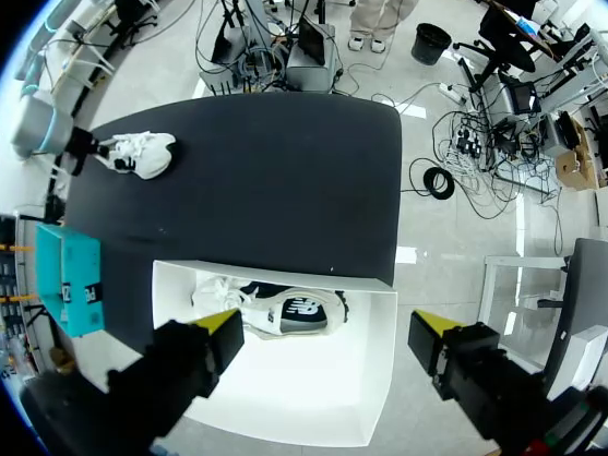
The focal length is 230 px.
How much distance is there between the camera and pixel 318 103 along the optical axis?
46.0 centimetres

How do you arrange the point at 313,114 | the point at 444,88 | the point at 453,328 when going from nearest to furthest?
the point at 453,328, the point at 313,114, the point at 444,88

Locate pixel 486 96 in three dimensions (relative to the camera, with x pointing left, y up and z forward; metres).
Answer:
(-1.269, 0.965, 1.045)

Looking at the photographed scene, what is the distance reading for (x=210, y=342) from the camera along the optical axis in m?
0.072

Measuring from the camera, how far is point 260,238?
44.4 centimetres

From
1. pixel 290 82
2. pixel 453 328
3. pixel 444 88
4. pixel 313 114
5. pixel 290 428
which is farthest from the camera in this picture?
pixel 444 88

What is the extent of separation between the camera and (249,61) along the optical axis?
107.6 cm

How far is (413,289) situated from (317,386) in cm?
93.7

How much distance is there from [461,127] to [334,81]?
0.879m

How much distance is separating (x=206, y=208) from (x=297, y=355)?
0.355m

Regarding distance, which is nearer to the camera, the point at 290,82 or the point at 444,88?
the point at 290,82

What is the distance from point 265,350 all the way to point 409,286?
98.2 cm

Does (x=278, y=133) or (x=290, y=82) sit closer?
(x=278, y=133)

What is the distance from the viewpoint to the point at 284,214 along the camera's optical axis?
0.443 m

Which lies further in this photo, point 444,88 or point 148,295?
point 444,88

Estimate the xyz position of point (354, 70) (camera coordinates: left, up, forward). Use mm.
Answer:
(-317, 1083, 1277)

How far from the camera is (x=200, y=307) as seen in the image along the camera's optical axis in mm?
383

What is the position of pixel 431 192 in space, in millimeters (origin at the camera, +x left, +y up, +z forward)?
(-727, 209, 1165)

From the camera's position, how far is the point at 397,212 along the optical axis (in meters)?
0.423

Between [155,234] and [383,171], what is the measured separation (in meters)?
0.533

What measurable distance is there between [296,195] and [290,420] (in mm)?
466

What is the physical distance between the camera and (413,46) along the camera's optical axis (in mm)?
1212

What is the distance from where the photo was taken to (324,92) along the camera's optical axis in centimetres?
113.4
